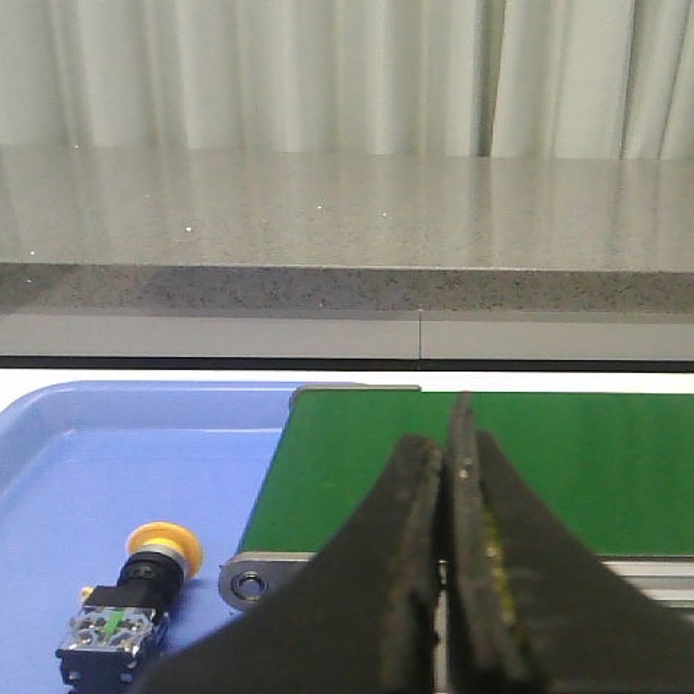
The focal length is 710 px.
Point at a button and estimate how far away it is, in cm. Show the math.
Pixel: (129, 606)
Endpoints: (82, 589), (166, 628)
Size in pixels = sqrt((166 - 82)^2 + (628 - 589)^2) = 93 px
True size: about 4.3 cm
Depth = focal length * true size / size in pixels = 710 * 4.3 / 93 = 32.8 cm
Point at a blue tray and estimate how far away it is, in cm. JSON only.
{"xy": [67, 434], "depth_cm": 50.8}
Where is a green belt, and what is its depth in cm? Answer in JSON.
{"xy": [631, 464], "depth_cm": 37.1}
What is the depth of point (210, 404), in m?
0.52
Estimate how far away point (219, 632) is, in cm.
6.2
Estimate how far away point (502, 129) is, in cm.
112.7
